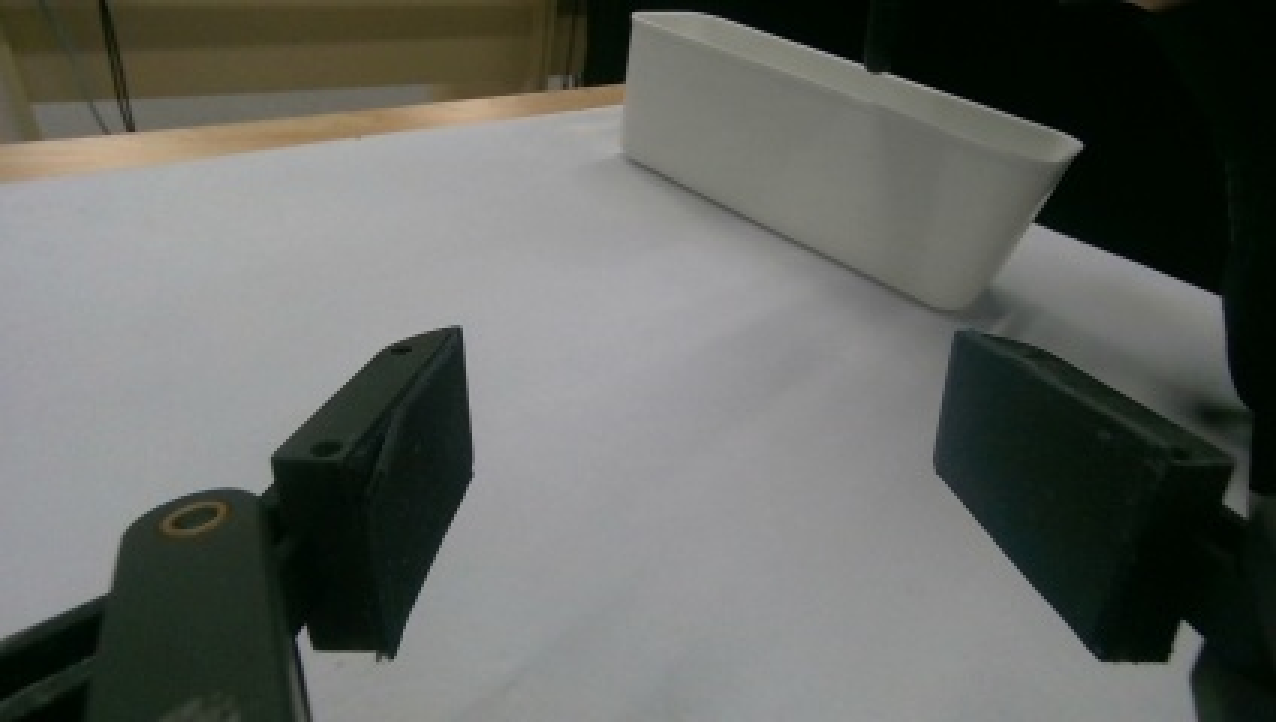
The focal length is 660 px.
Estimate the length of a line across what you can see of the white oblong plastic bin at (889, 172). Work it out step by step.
Actual span ≈ 26.0 cm
Edges: (626, 94), (1025, 229)
Span in the image = √((1025 - 626)² + (229 - 94)²) = 421 px
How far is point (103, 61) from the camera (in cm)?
115.5
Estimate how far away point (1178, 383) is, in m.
0.360
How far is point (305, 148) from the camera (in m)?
0.396
